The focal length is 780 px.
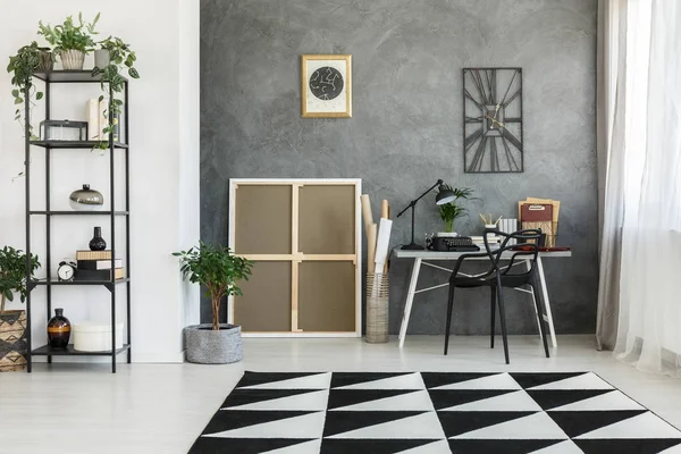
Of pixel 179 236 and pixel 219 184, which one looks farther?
pixel 219 184

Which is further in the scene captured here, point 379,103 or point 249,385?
point 379,103

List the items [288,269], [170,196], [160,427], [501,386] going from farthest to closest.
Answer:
[288,269] > [170,196] > [501,386] > [160,427]

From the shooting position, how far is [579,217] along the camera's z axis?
623cm

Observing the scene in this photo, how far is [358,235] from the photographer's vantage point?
618 centimetres

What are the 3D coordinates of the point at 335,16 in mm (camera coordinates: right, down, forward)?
(-41, -1679, 6215)

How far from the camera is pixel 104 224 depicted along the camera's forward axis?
516 cm

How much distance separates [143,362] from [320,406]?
68.0 inches

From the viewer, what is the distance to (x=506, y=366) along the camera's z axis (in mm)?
4988

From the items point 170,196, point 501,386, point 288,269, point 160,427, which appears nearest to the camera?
point 160,427

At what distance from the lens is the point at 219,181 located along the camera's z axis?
625 cm

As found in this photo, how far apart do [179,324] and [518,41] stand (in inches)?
135

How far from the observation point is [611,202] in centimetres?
556

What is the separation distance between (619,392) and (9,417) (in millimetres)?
3127

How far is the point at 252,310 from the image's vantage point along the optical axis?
616 cm

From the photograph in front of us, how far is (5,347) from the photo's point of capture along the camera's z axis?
4883 millimetres

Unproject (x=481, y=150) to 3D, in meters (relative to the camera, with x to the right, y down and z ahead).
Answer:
(1.12, -0.61, 6.19)

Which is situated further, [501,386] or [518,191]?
[518,191]

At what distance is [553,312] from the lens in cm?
624

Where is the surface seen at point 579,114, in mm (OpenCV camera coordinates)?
(1907, -901, 6219)

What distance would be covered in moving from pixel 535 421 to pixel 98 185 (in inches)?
124

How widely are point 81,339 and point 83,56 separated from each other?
1.78m

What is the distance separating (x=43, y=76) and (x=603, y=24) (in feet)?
13.5
